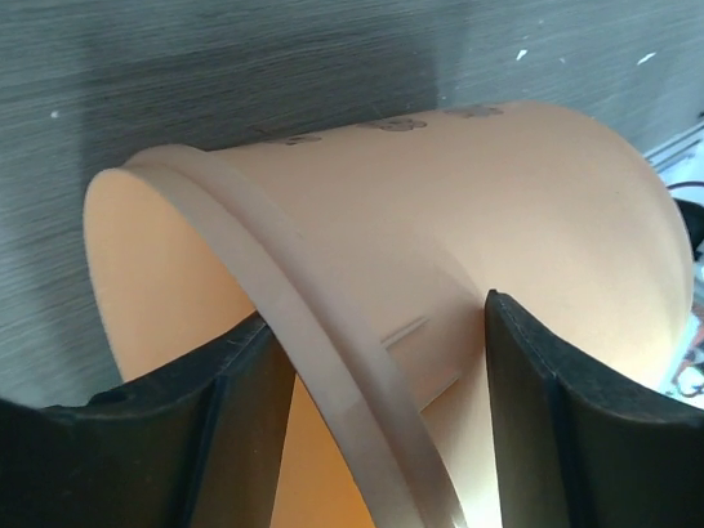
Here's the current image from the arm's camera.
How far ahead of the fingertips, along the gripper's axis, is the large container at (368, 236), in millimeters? 6
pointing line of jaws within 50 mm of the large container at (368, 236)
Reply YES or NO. YES
